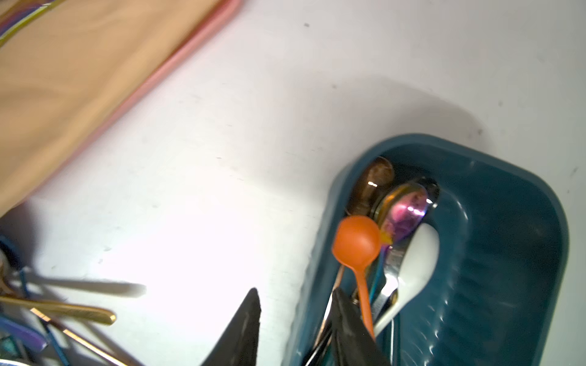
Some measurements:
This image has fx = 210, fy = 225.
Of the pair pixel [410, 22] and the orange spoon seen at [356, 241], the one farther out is pixel [410, 22].
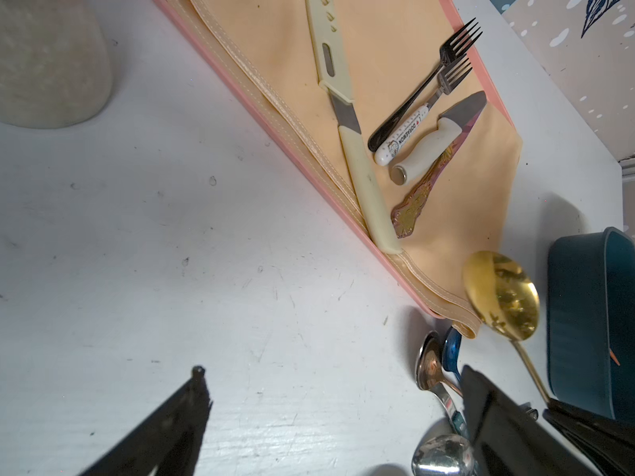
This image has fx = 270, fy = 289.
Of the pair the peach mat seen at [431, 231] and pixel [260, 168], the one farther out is the peach mat seen at [431, 231].
